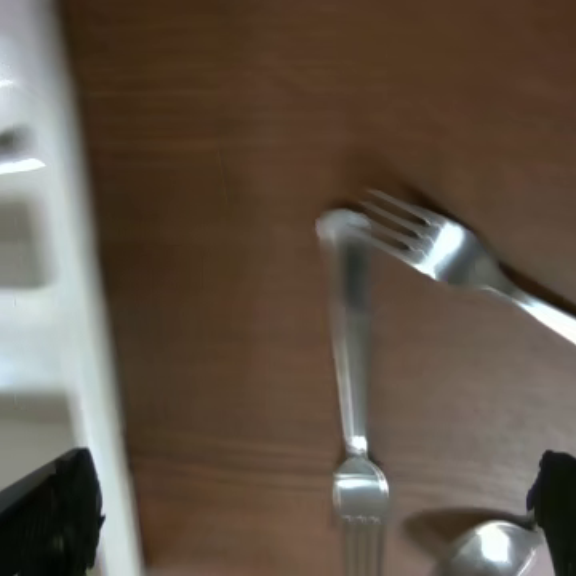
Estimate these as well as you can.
Should you shift left or right to be lined up with the spoon @ (496, 549)?
Right.
how much further does the gripper need to advance to be level with the fork @ (424, 239)
14.8 centimetres.
Is the fork @ (424, 239) sitting left or right of the fingertips?
Right.
Vertically, in the tool's frame, how far is it from the tool tip's line to the spoon @ (496, 549)?
Down 16.1 centimetres.
